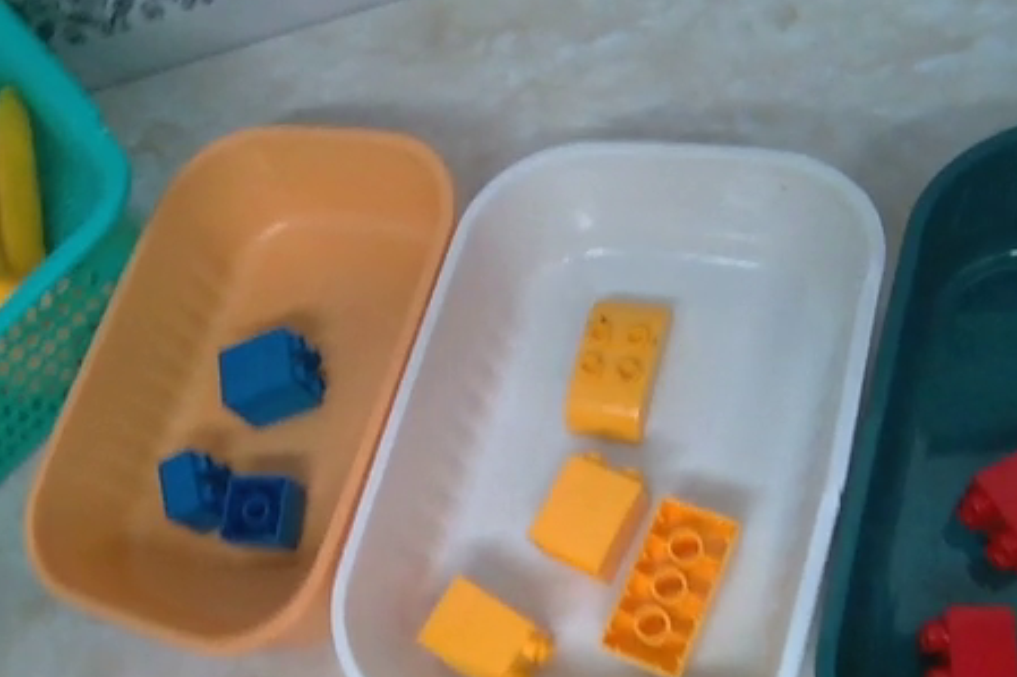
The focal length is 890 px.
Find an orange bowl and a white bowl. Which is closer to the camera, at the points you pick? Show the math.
Orange bowl: at (295, 204), depth: about 47.5 cm
White bowl: at (748, 227), depth: about 36.8 cm
Depths: 36.8 < 47.5
Answer: white bowl
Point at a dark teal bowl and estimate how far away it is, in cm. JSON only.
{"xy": [986, 340], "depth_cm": 34.3}
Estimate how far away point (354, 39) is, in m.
0.526
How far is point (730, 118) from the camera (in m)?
0.419
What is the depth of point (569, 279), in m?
0.413
